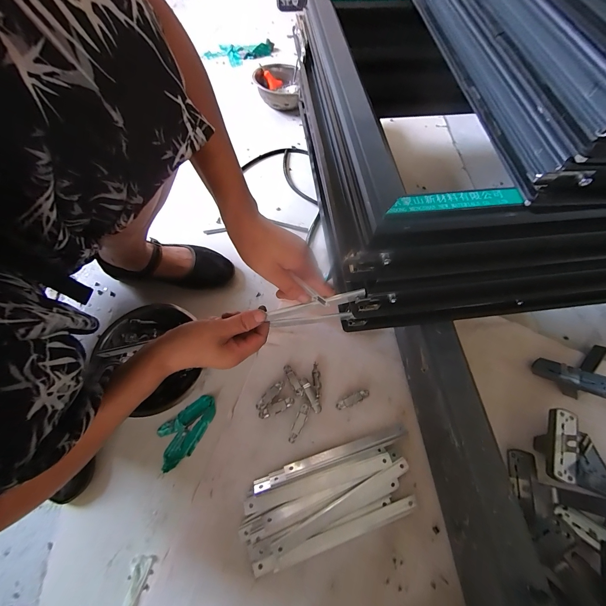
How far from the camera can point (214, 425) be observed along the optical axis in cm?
45.5

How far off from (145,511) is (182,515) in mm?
58

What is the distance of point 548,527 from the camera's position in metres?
0.355

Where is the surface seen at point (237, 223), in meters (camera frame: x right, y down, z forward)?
(-0.070, -0.084, 0.294)

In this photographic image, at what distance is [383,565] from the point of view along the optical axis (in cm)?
37.5

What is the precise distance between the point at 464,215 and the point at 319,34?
397mm

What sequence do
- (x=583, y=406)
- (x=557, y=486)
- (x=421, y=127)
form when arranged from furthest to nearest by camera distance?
1. (x=421, y=127)
2. (x=583, y=406)
3. (x=557, y=486)

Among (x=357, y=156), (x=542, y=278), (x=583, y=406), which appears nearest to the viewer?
(x=357, y=156)

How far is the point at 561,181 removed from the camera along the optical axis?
0.266 m

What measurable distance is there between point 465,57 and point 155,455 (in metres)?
0.713

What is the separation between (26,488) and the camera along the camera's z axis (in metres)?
0.260

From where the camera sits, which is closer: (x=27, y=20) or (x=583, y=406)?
(x=27, y=20)

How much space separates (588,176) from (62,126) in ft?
1.389

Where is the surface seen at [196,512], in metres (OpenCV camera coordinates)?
(-0.153, 0.301, 0.398)

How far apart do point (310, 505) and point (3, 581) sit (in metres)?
0.422

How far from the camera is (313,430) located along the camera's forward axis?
17.59 inches

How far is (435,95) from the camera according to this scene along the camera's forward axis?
2.009ft

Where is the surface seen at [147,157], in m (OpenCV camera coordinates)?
(-0.122, -0.114, 0.217)

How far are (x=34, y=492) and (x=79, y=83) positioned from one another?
35.0 cm

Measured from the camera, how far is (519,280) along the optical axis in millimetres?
355

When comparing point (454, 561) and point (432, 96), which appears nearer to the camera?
point (454, 561)

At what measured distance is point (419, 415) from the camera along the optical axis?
17.90 inches

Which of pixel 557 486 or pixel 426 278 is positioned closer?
pixel 426 278
